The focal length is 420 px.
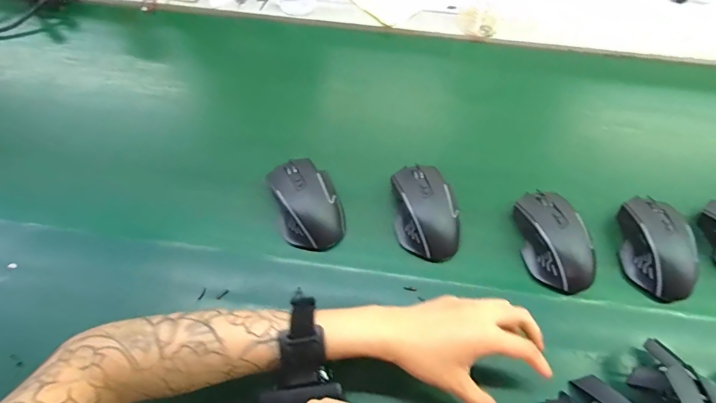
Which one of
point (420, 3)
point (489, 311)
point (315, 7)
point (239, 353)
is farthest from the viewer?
point (420, 3)

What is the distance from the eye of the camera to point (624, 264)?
1.540 feet

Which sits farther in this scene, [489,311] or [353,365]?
[353,365]

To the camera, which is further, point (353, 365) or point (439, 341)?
point (353, 365)

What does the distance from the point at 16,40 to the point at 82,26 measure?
0.095 meters

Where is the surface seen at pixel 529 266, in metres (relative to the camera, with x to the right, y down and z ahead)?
(0.190, 0.072, 0.467)

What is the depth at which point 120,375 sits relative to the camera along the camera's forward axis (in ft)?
0.999

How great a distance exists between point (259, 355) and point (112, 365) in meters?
0.103

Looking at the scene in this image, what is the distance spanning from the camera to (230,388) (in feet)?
1.324

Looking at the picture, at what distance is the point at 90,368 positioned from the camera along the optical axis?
0.301 m

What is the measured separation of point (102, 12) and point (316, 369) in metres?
0.700

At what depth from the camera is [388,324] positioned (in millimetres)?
353

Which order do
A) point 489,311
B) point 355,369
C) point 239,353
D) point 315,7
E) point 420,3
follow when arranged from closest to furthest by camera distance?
point 239,353
point 489,311
point 355,369
point 315,7
point 420,3

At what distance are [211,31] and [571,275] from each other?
2.140 ft

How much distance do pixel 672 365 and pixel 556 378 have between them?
0.310 feet

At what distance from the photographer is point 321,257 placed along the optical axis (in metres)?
0.465

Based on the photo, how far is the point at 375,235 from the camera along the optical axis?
50.8 cm

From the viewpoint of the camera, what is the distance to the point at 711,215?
478 mm

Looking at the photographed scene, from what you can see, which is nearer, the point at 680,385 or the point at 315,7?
the point at 680,385

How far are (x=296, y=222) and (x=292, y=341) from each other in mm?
165

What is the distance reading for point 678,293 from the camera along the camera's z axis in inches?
17.28

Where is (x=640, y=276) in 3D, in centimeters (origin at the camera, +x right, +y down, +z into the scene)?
(30.8, 8.1, 45.8)

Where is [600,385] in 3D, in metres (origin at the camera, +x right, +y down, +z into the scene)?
(0.223, 0.169, 0.387)
